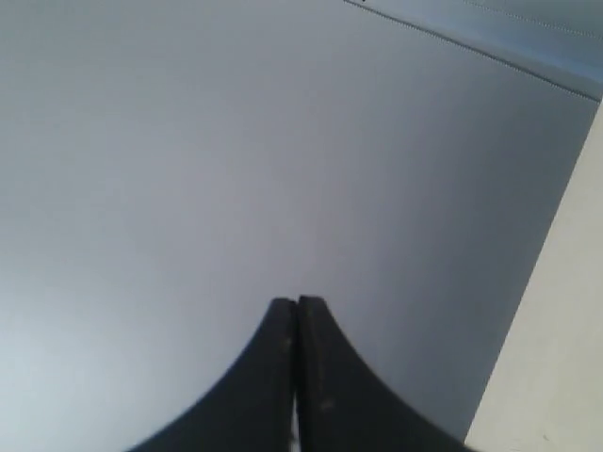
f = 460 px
viewer distance to pixel (212, 425): 0.065 m
viewer distance to pixel (206, 92): 1.044 m
viewer distance to pixel (376, 241): 0.961 m
viewer distance to pixel (587, 33): 0.907 m
viewer distance to pixel (282, 400): 0.074 m
viewer distance to pixel (102, 144): 1.059 m
